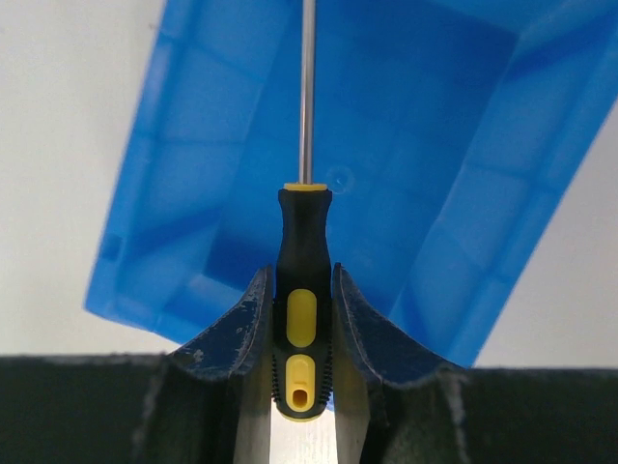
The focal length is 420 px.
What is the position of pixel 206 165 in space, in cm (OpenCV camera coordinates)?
(-5.3, -3.4, 21.3)

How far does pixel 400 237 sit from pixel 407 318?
0.052 metres

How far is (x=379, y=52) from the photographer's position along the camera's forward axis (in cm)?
23.7

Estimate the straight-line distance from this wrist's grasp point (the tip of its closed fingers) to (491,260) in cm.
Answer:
6.8

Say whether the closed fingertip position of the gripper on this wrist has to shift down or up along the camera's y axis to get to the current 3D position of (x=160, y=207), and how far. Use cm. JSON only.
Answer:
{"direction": "up", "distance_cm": 2.8}

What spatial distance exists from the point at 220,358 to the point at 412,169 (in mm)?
198

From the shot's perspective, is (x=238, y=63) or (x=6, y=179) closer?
(x=238, y=63)

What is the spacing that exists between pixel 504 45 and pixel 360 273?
0.153 m

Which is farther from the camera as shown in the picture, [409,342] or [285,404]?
[285,404]

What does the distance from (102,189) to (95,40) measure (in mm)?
95

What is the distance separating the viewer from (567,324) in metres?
0.253

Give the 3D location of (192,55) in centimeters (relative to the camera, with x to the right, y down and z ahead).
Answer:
(-4.4, -6.6, 15.6)

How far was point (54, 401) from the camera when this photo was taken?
1.27 inches

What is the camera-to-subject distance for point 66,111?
0.896 ft

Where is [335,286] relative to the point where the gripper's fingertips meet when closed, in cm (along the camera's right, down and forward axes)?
(0.9, -0.1, -2.4)

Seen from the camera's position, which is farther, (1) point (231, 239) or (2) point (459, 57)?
(1) point (231, 239)

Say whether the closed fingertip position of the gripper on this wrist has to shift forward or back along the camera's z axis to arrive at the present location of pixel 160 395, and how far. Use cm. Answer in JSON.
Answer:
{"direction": "back", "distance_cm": 11.7}

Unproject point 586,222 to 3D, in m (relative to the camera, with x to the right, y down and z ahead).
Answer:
(0.162, -0.005, 0.240)

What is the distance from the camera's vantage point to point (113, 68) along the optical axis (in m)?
0.262

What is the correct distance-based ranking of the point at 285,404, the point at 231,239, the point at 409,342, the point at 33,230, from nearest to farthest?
the point at 409,342 < the point at 285,404 < the point at 231,239 < the point at 33,230

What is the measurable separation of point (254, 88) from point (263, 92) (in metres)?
0.015

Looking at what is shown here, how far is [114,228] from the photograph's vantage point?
16.2 centimetres

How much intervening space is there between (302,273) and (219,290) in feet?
0.502

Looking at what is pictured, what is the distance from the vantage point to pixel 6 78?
0.274m

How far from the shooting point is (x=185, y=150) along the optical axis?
0.183 m

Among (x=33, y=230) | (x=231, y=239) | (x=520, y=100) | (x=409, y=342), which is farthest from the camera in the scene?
(x=33, y=230)

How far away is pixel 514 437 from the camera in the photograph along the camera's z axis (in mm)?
31
